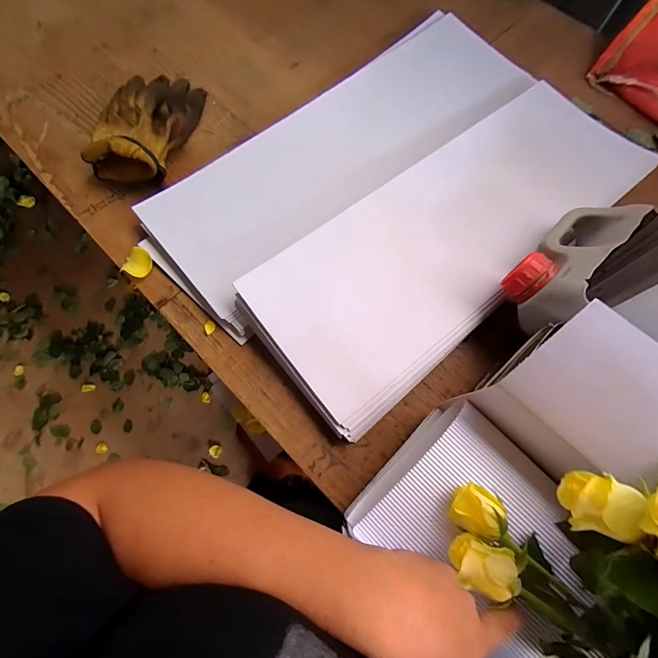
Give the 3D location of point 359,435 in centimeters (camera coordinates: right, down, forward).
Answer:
(3.6, 12.5, 39.3)

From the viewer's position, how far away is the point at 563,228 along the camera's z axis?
1.335 ft

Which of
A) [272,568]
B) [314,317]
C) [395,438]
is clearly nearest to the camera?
[272,568]

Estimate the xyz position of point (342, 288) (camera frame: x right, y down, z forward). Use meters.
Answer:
(0.020, -0.059, 0.485)

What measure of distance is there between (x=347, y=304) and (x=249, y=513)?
0.33 meters

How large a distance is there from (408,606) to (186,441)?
120.1 centimetres

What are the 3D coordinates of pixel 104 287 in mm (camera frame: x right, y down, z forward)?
(-881, -165, 1312)

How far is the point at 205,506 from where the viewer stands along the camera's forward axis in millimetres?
205

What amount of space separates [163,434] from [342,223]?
3.733ft

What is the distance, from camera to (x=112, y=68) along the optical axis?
21.67 inches

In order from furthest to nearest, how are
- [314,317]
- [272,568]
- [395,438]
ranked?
[314,317] → [395,438] → [272,568]

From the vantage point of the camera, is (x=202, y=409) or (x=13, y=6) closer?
(x=13, y=6)

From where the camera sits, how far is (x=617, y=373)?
235 millimetres

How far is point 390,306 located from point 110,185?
1.456 feet

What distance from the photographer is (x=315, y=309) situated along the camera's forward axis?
47.5cm

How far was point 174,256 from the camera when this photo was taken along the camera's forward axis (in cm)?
43.2

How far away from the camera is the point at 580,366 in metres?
0.24

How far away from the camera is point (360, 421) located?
387 millimetres

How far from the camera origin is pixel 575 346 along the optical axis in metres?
0.24

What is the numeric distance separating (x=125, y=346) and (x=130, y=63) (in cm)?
101.9

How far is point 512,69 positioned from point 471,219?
0.30 metres

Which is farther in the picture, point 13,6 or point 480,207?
point 13,6

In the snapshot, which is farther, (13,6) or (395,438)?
(13,6)
